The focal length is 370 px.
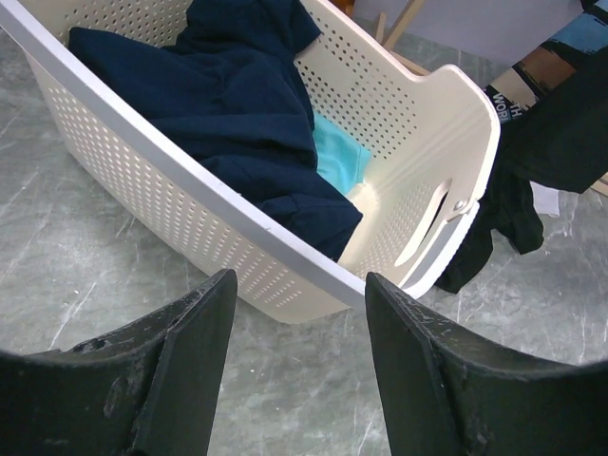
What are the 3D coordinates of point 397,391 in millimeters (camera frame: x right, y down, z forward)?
(26, 45, 103)

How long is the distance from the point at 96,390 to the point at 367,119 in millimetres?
432

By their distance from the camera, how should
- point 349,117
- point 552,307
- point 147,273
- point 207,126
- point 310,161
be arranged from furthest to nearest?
point 552,307 > point 349,117 > point 147,273 > point 310,161 > point 207,126

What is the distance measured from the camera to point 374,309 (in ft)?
0.432

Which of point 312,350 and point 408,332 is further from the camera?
point 312,350

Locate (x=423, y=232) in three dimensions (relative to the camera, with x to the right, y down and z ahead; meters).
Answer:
(0.112, 0.001, 0.345)

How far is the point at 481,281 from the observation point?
52.5cm

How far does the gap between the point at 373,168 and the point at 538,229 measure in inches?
11.64

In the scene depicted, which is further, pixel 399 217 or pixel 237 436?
pixel 399 217

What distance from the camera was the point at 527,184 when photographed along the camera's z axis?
599 mm

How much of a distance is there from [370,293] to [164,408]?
84 millimetres

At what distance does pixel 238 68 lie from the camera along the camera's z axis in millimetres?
341

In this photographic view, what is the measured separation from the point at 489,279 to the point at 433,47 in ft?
1.508

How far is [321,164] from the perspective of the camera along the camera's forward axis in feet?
1.533

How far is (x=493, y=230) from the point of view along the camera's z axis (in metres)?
0.575

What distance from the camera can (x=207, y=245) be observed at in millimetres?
309

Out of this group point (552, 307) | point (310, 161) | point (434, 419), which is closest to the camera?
point (434, 419)

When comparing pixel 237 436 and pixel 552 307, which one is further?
pixel 552 307

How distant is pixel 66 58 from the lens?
21.4cm

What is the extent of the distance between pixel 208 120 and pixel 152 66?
0.249ft

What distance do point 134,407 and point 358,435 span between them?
1.234 feet

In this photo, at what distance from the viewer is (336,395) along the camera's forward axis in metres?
0.393

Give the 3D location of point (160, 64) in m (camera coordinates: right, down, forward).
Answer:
(-0.126, -0.147, 0.325)
